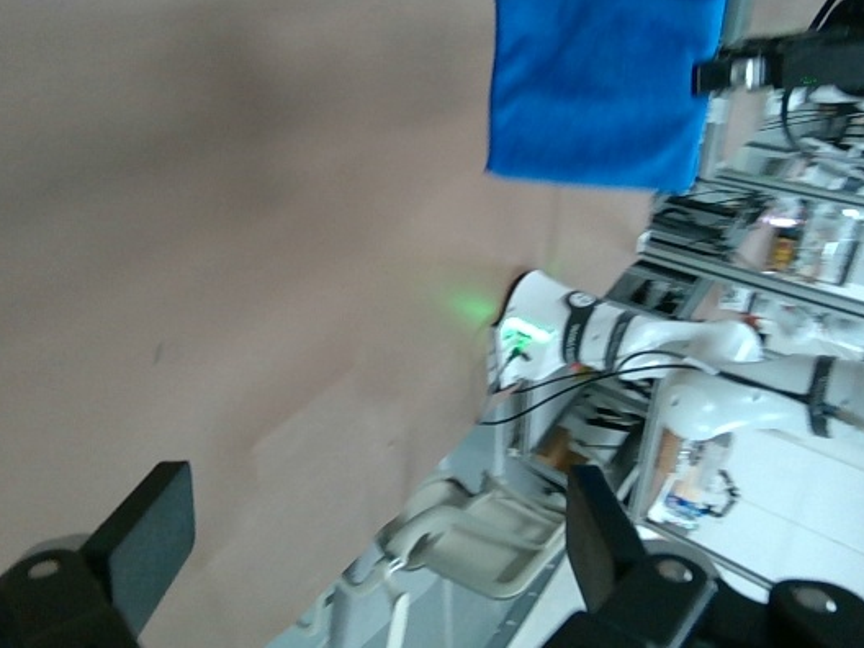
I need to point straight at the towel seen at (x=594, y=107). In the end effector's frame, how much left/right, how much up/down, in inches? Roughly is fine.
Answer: Right: 5 in / up: 6 in.
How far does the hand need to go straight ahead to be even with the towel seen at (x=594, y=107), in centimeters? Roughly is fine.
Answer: Roughly 30 cm.
